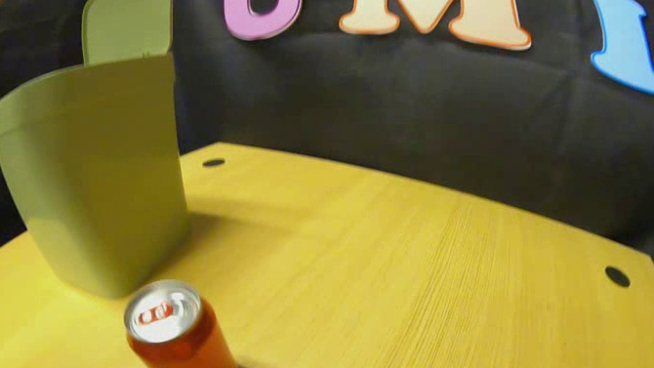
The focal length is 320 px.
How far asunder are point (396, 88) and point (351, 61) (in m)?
0.113

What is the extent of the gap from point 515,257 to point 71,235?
0.588m

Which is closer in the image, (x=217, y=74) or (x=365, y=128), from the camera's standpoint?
(x=365, y=128)

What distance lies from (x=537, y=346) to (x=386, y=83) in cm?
56.0

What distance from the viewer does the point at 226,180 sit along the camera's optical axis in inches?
24.63

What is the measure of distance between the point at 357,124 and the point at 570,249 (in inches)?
19.88

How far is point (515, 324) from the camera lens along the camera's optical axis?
0.272 meters

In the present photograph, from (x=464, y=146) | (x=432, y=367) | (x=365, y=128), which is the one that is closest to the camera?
(x=432, y=367)

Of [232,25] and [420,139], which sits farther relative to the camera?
[232,25]

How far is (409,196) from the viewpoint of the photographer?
1.859ft

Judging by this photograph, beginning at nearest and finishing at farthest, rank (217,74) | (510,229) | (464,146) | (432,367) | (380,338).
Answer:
1. (432,367)
2. (380,338)
3. (510,229)
4. (464,146)
5. (217,74)

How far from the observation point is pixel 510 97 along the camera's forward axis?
479 mm

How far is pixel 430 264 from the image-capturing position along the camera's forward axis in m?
0.387

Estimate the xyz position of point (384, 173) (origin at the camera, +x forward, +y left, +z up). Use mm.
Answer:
(661, -122, 29)

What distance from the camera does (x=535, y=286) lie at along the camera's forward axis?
336 mm

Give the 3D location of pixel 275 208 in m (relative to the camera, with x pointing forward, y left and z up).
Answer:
(0.518, 0.087, -0.045)

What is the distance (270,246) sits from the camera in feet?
1.378

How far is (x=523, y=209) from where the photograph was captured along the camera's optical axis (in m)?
0.536

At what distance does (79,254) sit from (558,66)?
30.55 inches

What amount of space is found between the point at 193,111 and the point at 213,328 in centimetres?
83.6

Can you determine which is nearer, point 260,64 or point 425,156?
point 425,156

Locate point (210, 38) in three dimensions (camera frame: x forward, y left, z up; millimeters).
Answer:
(720, 307, 468)

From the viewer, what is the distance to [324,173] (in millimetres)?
651
